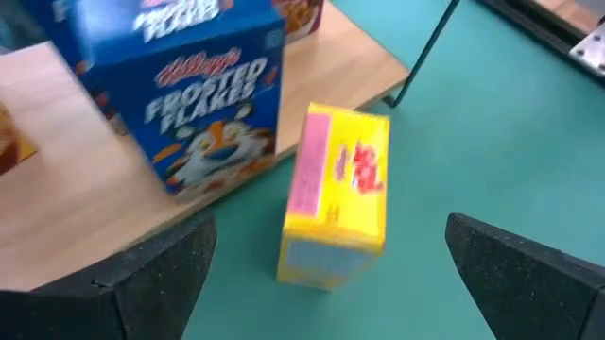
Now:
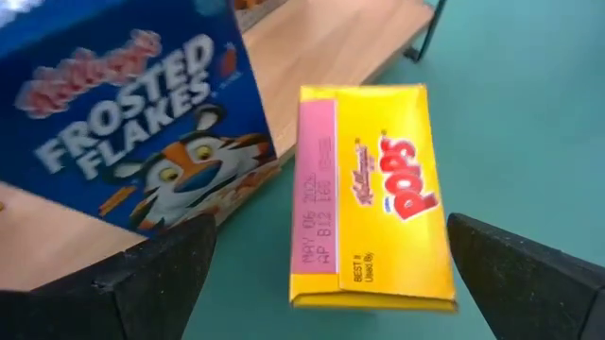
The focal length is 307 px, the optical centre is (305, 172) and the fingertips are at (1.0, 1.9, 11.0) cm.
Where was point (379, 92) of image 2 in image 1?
[360, 116]
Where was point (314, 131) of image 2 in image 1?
[314, 132]
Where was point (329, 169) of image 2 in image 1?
[321, 156]
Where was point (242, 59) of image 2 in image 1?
[277, 77]
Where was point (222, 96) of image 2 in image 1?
[258, 98]
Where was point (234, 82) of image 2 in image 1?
[268, 91]
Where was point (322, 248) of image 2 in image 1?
[309, 201]
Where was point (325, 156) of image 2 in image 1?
[319, 148]
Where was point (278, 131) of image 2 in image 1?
[281, 133]
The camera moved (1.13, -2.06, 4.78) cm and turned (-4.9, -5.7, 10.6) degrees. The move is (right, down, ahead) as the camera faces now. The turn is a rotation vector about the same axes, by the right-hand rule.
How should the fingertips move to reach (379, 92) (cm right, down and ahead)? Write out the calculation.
In image 1: (360, 116)
Lens distortion: small
Without the rotation = (360, 116) rotated by (4.9, 5.7, -10.6) degrees = (379, 74)
Disparity in y = 74 - 92 = -18 px
Pixels from centre = 74 - 172 = -98 px
Depth = (focal length * move down - pixels from centre * move ahead) / disparity = (307 * (-2.06) - (-98) * 4.78) / (-18) = (-632.42 - (-468.44)) / (-18) = -163.98 / (-18) = 9.1 cm
Right of the camera = (x - centre x) * depth / focal length = (379 - 305) * 9.1 / 307 = 2.2 cm
Down from the camera = (y - centre y) * depth / focal length = (92 - 172) * 9.1 / 307 = -2.4 cm
From the fingertips = (right, down, depth) - fingertips = (2.2, -2.4, 9.1) - (1.0, 1.9, 11.0) = (1.2, -4.3, -1.9) cm
Would the fingertips close on that exact spot? no
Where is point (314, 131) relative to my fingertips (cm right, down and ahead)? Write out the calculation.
In image 1: (314, 132)
Lens distortion: small
Without the rotation = (314, 132) rotated by (4.9, 5.7, -10.6) degrees = (335, 101)
Disparity in y = 101 - 131 = -30 px
Pixels from centre = 101 - 172 = -71 px
Depth = (focal length * move down - pixels from centre * move ahead) / disparity = (307 * (-2.06) - (-71) * 4.78) / (-30) = (-632.42 - (-339.38)) / (-30) = -293.04 / (-30) = 9.8 cm
Right of the camera = (x - centre x) * depth / focal length = (314 - 305) * 9.8 / 307 = 0.3 cm
Down from the camera = (y - centre y) * depth / focal length = (131 - 172) * 9.8 / 307 = -1.3 cm
From the fingertips = (right, down, depth) - fingertips = (0.3, -1.3, 9.8) - (1.0, 1.9, 11.0) = (-0.7, -3.2, -1.2) cm
Would the fingertips close on that exact spot? no
